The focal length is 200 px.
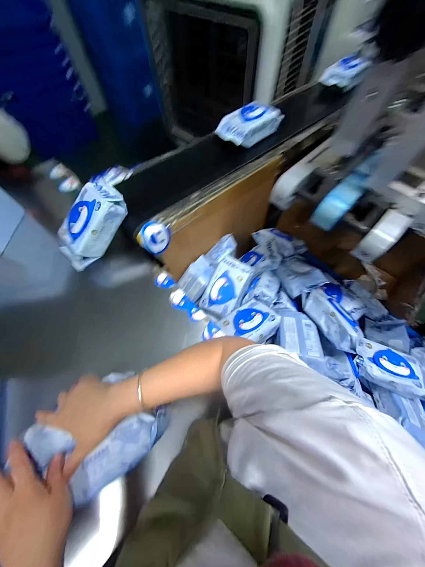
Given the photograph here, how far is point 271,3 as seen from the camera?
646mm

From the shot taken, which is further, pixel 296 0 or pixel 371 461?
pixel 296 0

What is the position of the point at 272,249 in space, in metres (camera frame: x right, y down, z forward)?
(0.231, -0.132, 0.768)

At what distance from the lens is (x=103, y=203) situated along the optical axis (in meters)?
0.465

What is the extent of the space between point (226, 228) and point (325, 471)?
0.699m

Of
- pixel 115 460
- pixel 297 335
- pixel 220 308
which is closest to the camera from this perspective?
pixel 115 460

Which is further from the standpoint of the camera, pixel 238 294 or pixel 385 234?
pixel 238 294

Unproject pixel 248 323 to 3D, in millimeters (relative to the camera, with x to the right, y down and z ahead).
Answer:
(98, 110, 546)

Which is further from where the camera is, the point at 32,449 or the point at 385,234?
the point at 385,234

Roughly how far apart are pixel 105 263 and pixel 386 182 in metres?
0.751

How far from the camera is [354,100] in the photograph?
13.08 inches

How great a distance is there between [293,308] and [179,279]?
1.311 feet

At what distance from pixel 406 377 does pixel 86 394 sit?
0.780 meters

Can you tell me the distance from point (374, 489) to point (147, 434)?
311 millimetres

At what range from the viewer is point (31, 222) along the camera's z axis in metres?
0.689

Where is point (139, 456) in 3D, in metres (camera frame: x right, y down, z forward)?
(-0.113, 0.266, 0.304)

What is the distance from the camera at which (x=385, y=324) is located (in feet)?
2.216

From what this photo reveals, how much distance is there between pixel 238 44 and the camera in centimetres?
80.8

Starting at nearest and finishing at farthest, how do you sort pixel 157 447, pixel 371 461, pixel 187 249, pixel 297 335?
1. pixel 371 461
2. pixel 157 447
3. pixel 297 335
4. pixel 187 249

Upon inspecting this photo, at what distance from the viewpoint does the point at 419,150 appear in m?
0.336

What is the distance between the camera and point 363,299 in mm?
732

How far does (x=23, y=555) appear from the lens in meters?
0.238

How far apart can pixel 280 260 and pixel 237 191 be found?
29.3cm
